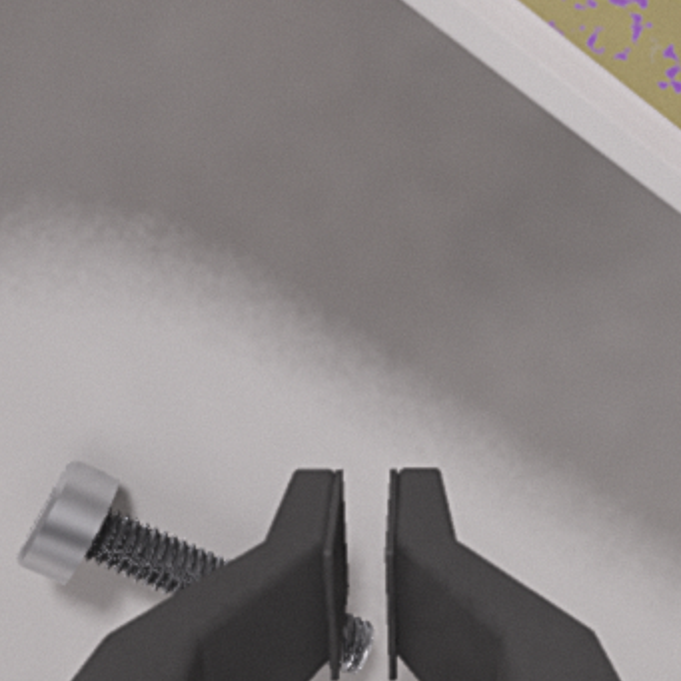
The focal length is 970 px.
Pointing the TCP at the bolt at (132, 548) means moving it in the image down.
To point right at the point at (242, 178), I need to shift 21 mm left and 47 mm up.
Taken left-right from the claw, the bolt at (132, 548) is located 42 mm left.
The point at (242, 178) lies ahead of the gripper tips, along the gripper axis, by 27 mm.
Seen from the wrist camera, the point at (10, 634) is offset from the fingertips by 72 mm left.
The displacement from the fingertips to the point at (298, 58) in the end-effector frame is 11 mm left, 66 mm up and 27 mm forward.
